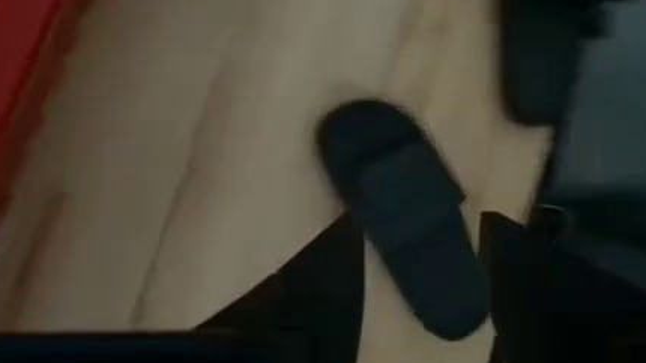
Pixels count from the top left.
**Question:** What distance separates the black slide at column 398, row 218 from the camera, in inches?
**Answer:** 15.5

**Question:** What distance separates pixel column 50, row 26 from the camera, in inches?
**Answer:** 7.7

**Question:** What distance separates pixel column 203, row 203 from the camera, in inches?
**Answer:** 16.0

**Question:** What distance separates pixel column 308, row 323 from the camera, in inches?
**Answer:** 2.4

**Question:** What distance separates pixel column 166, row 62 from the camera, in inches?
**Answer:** 15.5

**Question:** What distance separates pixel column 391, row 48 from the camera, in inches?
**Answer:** 17.6

